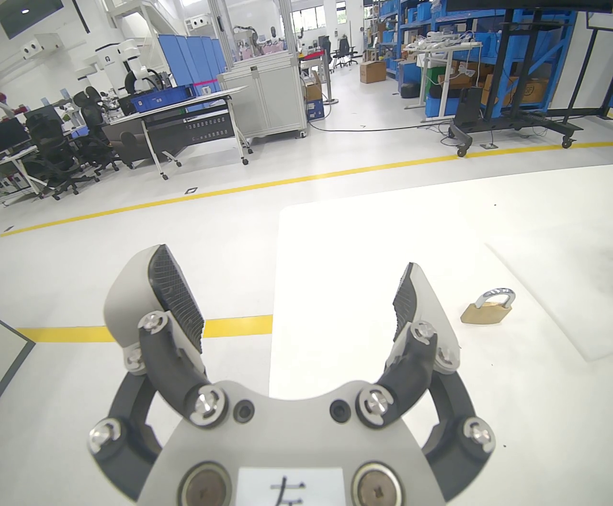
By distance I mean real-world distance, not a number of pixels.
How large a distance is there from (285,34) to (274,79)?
1.490ft

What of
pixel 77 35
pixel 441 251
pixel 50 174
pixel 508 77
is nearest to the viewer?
pixel 441 251

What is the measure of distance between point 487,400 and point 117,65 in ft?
15.401

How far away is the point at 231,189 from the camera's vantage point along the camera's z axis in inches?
92.47

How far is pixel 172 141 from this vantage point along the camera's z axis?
280.2 cm

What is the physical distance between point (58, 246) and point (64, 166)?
2.204 meters

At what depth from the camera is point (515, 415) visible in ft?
0.671

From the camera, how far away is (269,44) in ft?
8.304

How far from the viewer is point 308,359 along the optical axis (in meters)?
0.280

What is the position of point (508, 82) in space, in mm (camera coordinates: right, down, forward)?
(2133, -1733, 2079)

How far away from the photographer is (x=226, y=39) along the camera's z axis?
2436mm

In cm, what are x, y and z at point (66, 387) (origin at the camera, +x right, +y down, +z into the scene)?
(-124.7, 72.2, 111.6)

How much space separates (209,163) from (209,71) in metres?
4.707

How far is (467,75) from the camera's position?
2340 millimetres

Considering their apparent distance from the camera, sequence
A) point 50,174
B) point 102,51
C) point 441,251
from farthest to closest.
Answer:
point 50,174, point 102,51, point 441,251

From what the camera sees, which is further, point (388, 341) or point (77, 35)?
point (77, 35)

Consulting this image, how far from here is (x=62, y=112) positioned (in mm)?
3603

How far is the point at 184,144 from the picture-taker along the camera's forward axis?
9.279 feet

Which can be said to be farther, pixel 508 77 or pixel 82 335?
pixel 508 77

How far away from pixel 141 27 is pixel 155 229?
6.314 metres

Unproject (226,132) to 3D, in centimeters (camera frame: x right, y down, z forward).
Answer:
(-86.3, -146.2, 271.8)

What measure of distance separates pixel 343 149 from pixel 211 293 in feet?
6.864

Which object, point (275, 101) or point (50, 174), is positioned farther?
point (50, 174)
